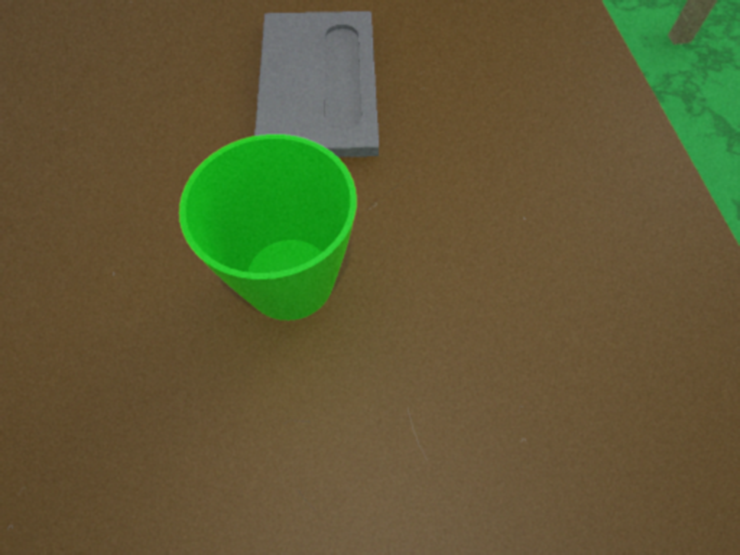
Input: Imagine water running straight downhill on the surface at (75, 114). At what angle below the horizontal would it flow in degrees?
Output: 0
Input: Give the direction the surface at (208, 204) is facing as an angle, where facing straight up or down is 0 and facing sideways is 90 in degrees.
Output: 80
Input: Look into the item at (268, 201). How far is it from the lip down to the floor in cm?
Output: 7
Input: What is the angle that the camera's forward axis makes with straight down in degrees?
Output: 28
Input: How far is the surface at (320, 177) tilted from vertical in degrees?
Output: 10
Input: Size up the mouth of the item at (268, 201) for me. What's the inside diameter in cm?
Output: 7
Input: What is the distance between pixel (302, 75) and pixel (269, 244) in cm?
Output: 14
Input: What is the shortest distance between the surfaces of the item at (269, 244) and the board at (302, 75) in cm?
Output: 6
